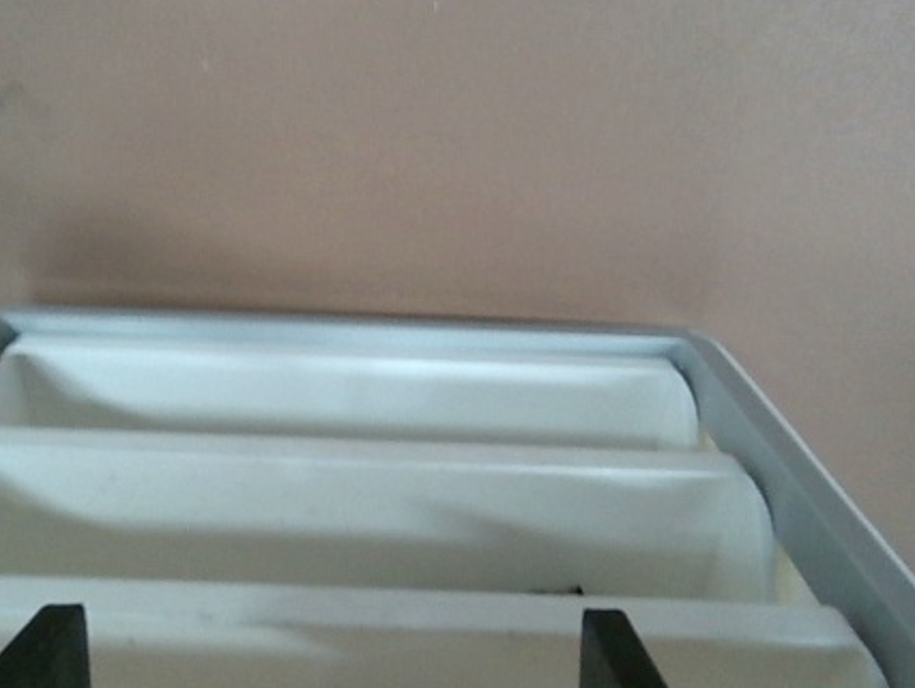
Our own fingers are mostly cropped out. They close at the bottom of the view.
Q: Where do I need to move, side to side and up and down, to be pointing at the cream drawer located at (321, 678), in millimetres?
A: left: 6, then down: 20
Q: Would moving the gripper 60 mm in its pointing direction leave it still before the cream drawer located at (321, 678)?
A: No.
